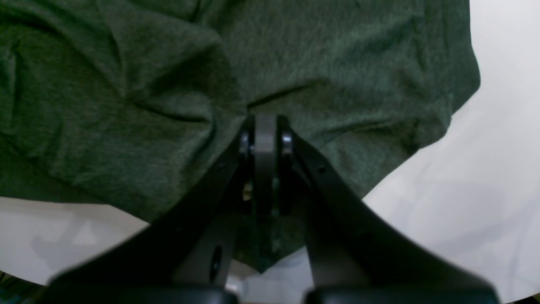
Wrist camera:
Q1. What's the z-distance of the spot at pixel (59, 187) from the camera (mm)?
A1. 141

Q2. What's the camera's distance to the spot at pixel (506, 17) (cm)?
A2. 12.7

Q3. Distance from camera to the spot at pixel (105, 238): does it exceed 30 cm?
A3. No

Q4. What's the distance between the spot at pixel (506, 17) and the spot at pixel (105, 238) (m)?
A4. 0.277

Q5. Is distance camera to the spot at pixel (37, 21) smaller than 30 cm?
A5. Yes

